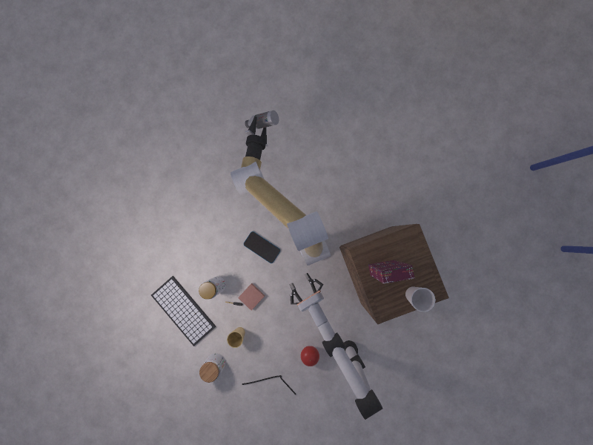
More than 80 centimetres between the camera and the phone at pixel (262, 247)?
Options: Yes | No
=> Yes
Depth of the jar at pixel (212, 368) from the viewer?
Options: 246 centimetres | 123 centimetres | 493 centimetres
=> 123 centimetres
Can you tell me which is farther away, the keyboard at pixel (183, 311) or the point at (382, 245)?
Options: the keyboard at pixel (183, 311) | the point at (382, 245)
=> the keyboard at pixel (183, 311)
